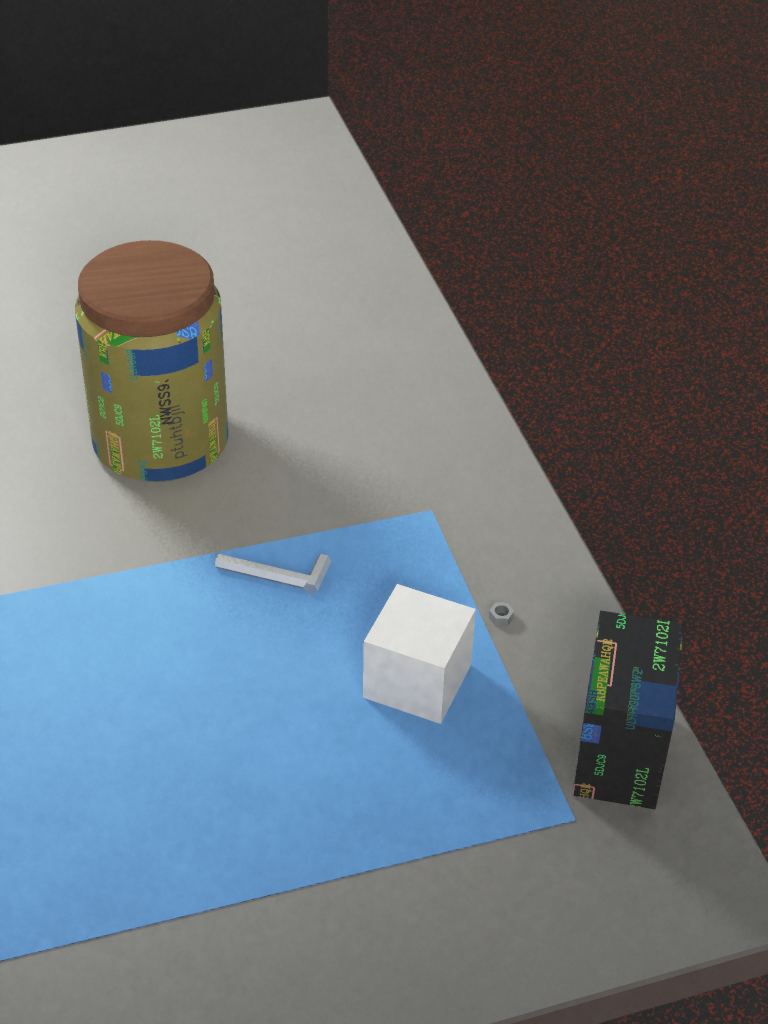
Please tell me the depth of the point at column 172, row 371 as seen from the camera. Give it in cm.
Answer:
103.8 centimetres
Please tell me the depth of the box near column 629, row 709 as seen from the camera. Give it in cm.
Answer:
87.6 centimetres
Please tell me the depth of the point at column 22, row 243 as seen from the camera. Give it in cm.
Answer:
128.9 centimetres
